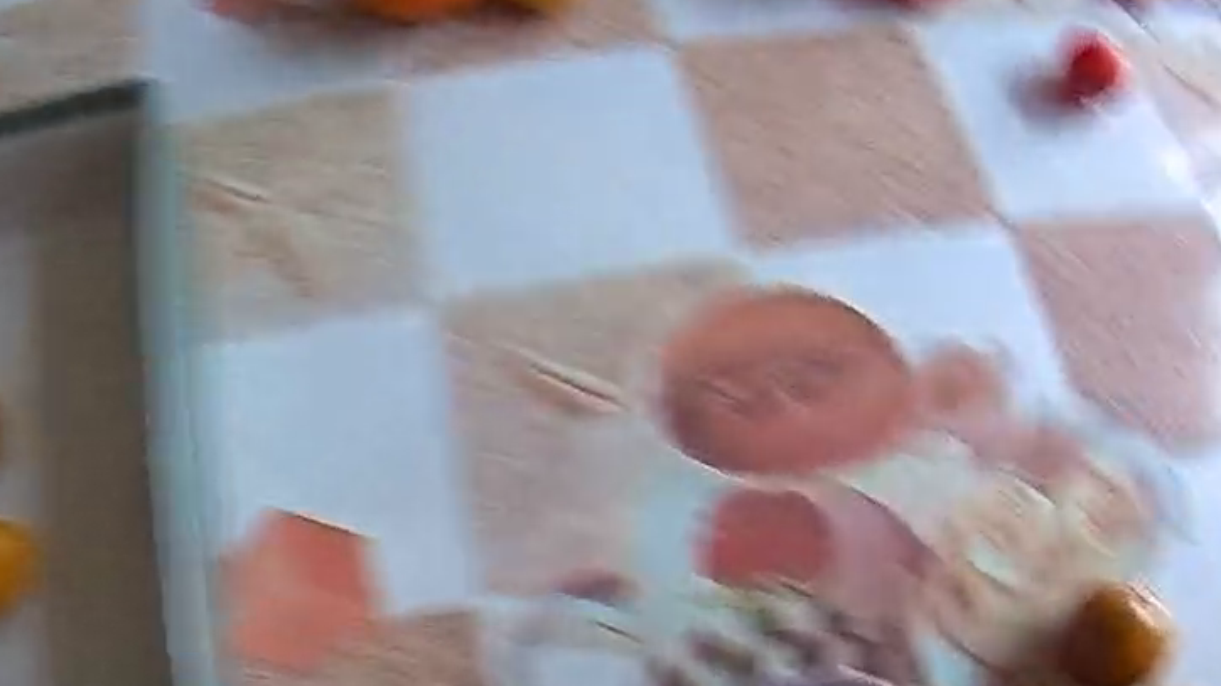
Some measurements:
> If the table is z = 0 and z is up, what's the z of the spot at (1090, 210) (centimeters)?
about 0.0 cm
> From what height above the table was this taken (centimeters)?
about 18.5 cm
